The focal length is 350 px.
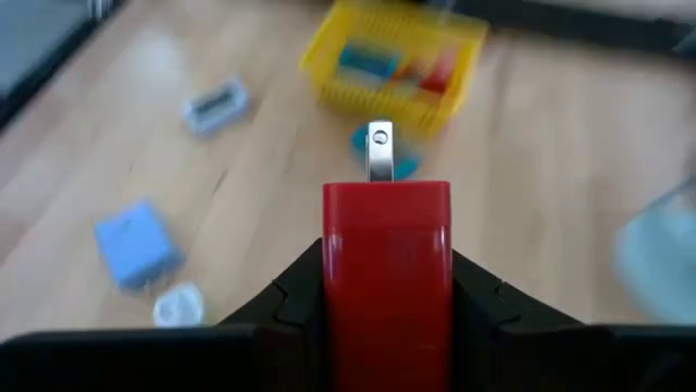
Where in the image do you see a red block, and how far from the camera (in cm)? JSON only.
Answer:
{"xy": [387, 277], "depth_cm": 7.3}

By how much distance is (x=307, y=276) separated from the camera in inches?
3.08

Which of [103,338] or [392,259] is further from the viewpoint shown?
[392,259]

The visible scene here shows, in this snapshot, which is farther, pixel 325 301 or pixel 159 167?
pixel 159 167

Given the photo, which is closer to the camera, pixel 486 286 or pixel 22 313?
pixel 486 286

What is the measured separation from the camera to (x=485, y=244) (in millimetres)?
300

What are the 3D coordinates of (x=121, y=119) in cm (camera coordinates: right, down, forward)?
(-22.9, -7.7, 35.8)

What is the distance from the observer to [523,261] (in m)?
0.293

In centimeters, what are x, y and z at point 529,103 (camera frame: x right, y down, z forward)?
(19.6, -9.8, 37.8)

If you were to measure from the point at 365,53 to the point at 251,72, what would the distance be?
128 millimetres

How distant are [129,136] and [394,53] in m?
0.289

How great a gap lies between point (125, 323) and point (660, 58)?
0.617 metres

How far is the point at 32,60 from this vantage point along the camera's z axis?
38.9 centimetres

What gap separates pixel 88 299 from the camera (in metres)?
0.271

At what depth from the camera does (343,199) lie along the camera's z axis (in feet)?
0.246

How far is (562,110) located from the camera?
374 millimetres

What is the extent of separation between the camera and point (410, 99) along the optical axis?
12.33 inches
